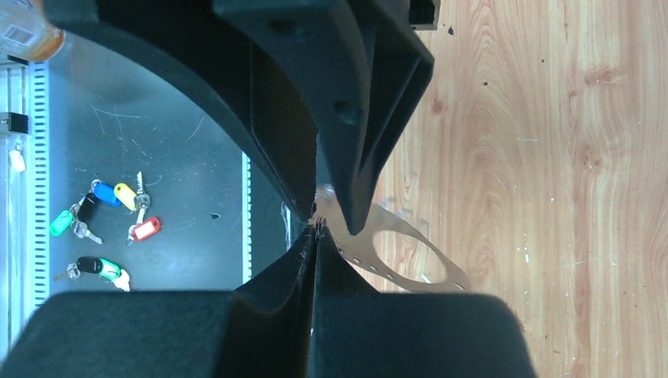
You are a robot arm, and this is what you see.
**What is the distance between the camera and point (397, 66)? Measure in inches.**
4.5 inches

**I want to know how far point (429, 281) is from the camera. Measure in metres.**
0.398 metres

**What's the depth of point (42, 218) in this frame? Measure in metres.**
0.532 metres

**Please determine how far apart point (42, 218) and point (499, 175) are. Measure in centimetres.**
66.7 centimetres

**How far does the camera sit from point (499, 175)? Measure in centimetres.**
38.1 centimetres

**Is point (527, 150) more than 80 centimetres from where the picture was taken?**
nope

